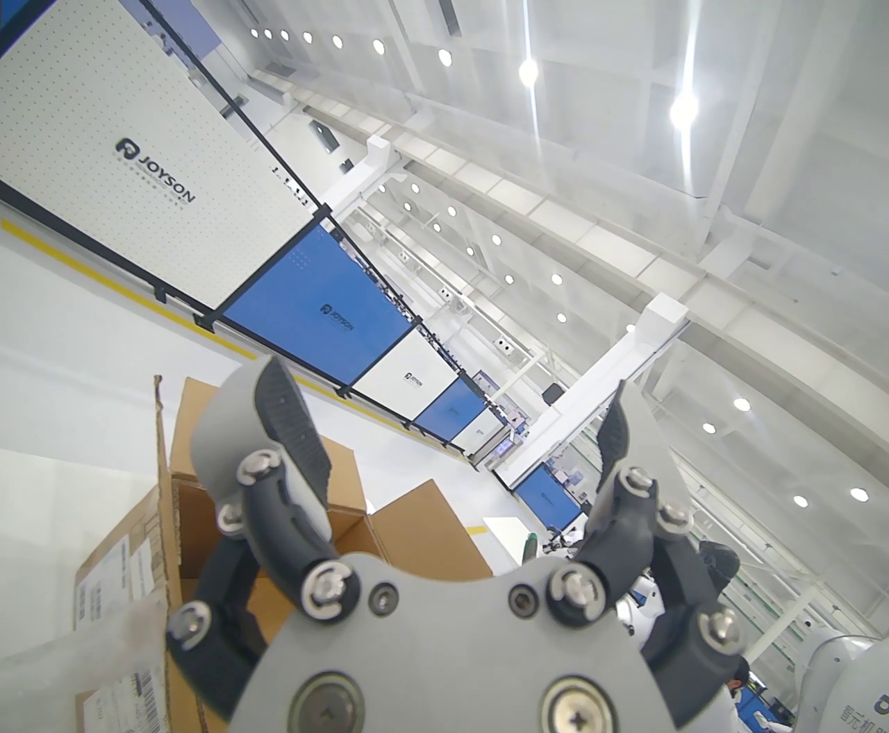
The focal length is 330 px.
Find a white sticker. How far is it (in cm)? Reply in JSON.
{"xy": [140, 563], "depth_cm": 25.9}
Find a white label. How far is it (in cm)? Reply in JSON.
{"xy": [103, 591], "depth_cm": 26.4}
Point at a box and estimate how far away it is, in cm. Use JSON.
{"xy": [418, 533], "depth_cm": 50.9}
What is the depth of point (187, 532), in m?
0.353
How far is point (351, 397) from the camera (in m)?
3.565
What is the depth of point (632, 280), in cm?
555.0
